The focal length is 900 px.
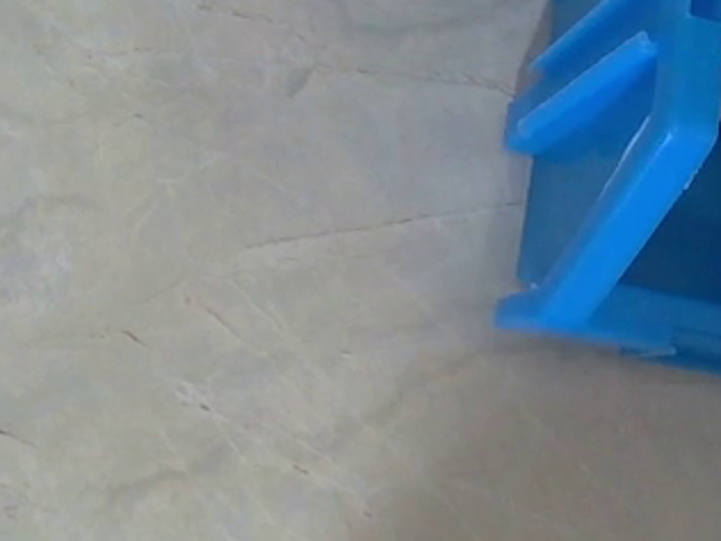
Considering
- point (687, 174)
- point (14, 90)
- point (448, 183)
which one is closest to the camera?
point (687, 174)

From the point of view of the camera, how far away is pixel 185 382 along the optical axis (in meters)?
0.26

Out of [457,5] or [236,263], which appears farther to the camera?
[457,5]

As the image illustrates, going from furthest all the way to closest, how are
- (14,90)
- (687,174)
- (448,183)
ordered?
(448,183) > (14,90) > (687,174)

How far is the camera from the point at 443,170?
0.28 meters

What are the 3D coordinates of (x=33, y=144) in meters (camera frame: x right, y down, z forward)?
(-0.089, -0.034, 0.255)

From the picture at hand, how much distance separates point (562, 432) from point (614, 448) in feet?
0.06

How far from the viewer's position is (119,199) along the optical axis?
0.26 meters

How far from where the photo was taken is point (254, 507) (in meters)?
0.26

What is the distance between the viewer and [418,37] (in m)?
0.28

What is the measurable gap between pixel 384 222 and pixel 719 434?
133 mm

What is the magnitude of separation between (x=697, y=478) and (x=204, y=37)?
0.21 meters

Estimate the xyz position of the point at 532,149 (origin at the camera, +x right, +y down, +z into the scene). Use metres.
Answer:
(0.053, -0.037, 0.273)

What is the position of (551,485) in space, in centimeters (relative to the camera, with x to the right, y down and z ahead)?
(5.9, 6.7, 27.3)

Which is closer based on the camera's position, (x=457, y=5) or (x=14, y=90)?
(x=14, y=90)

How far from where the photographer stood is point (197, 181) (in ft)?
0.86

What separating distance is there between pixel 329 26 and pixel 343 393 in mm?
111

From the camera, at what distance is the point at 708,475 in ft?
0.93

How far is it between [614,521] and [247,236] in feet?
0.47

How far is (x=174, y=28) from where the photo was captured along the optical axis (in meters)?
0.27

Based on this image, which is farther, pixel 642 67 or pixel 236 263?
pixel 236 263

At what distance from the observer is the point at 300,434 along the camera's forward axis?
260 millimetres
